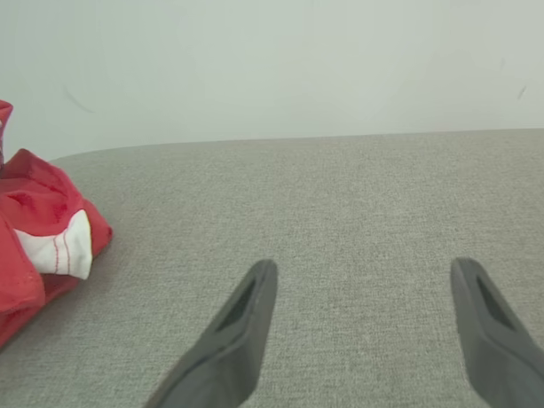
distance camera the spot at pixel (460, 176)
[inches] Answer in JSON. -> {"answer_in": 12.6}
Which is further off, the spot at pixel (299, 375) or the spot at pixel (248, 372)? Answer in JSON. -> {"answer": "spot at pixel (299, 375)"}
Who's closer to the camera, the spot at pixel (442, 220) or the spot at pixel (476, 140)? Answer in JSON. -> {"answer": "spot at pixel (442, 220)"}
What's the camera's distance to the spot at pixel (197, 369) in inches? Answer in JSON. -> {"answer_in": 3.0}
